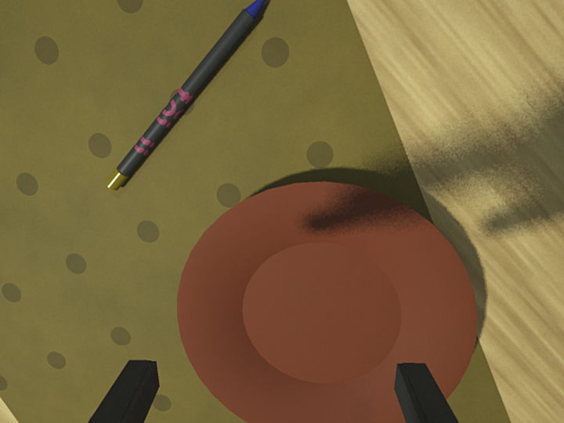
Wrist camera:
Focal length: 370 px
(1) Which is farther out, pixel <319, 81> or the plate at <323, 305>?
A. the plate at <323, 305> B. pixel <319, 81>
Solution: A
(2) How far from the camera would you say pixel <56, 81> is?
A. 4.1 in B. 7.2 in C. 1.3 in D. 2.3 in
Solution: B
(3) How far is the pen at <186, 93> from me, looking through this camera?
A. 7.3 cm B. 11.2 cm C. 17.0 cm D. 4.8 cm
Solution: C
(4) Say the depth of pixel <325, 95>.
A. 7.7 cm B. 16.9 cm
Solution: B
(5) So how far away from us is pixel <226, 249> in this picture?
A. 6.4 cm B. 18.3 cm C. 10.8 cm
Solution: B
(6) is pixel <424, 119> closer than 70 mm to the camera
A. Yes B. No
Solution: B
